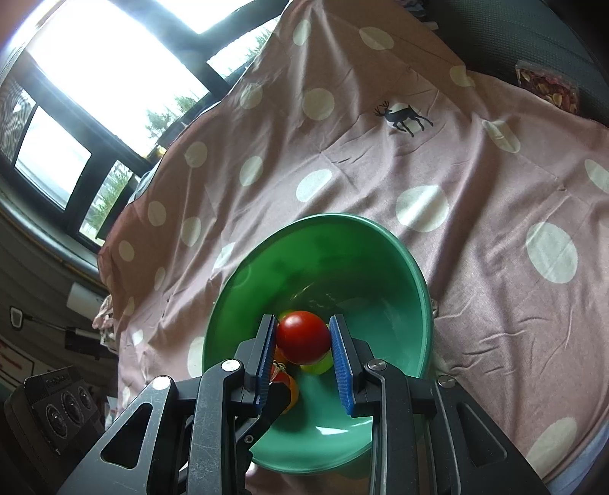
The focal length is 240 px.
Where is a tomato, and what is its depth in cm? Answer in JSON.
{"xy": [303, 336], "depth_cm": 11.4}
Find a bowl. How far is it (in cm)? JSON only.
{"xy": [326, 265], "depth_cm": 24.9}
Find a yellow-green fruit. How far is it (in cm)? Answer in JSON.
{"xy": [326, 366], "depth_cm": 19.4}
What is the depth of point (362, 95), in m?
0.34
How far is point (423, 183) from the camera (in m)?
0.25
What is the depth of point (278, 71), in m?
0.40
